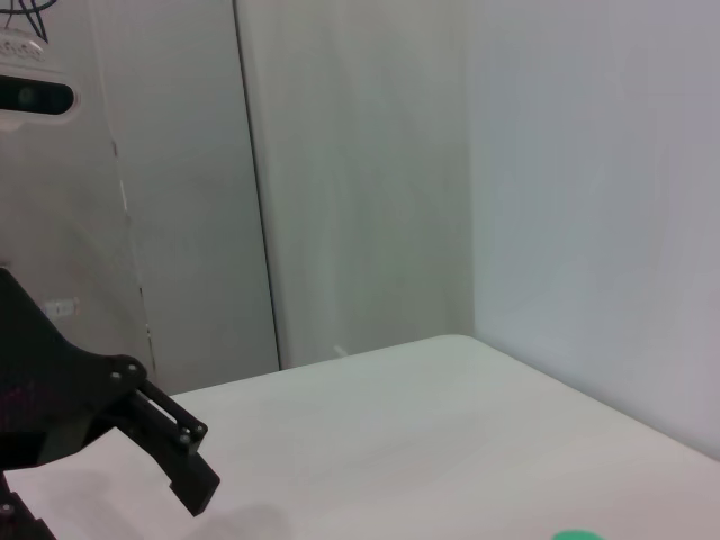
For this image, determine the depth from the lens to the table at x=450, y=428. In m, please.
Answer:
0.580 metres
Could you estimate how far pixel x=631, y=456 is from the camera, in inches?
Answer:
20.6 inches
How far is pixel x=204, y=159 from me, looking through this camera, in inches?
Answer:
84.8 inches
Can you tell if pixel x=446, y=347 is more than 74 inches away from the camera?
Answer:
Nope
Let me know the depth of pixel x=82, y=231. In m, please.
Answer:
2.023 metres
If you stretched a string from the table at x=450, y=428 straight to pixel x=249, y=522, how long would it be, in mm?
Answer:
194 millimetres
